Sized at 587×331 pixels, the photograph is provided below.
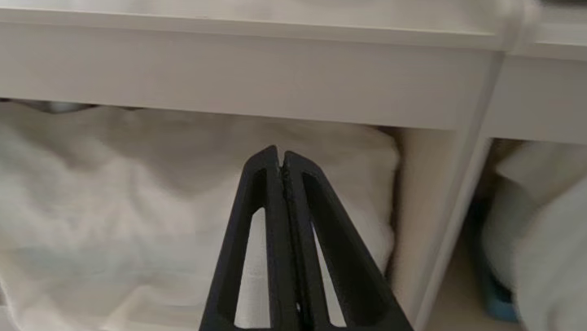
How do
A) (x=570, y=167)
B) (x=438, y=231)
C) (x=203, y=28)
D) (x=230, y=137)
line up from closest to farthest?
(x=203, y=28), (x=438, y=231), (x=570, y=167), (x=230, y=137)

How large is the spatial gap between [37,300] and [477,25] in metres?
0.724

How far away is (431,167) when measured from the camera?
26.25 inches

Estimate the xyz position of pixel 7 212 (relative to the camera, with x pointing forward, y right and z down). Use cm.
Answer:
(80.4, -45.2, 7.3)

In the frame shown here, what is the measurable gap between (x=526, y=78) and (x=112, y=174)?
0.555m

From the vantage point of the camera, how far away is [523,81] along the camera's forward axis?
0.530m

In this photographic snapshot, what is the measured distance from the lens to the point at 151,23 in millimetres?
509

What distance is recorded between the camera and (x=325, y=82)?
0.541m

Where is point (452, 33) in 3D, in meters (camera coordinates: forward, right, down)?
(0.500, 0.140, -0.117)

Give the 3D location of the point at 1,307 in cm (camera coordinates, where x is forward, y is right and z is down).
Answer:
(80.9, -47.0, 22.8)

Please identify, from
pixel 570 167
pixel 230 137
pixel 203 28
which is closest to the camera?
pixel 203 28

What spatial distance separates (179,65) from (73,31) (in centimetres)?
11.0

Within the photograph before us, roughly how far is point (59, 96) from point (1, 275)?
388 millimetres

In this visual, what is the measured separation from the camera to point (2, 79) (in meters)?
0.557

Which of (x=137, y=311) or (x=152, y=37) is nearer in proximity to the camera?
(x=152, y=37)

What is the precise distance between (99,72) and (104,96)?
0.096 ft

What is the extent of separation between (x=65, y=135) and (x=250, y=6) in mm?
463

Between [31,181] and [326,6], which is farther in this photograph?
[31,181]

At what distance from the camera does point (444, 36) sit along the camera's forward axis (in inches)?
19.79

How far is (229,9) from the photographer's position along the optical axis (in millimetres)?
525

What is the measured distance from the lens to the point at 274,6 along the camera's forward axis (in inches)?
21.20

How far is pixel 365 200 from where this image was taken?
2.623 ft

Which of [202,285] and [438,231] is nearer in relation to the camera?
[438,231]
